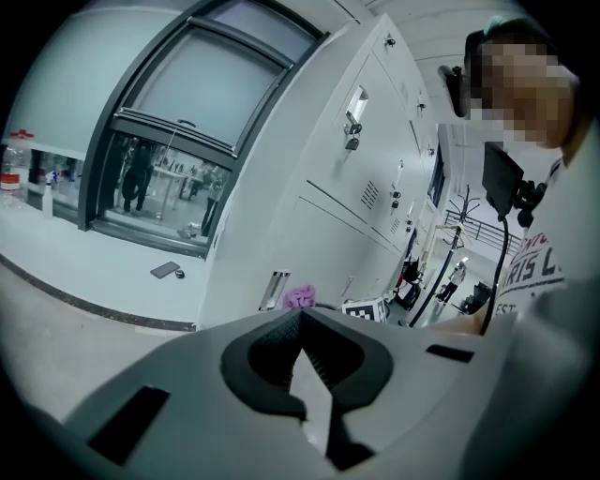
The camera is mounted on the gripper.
Could you estimate how far the padlock at pixel 352,142 is from the camera? Answer in meters. Answer in JSON. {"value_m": 0.221}
If I'm looking through this camera, how far away is pixel 337,292? Answer in meters. Answer in JSON. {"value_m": 0.463}
Compute the depth of pixel 293,281 in camera coordinates. Answer in meters. Answer in JSON. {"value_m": 0.315}
Quick one: depth of pixel 308,158? Answer in meters. Answer in JSON. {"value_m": 0.223}
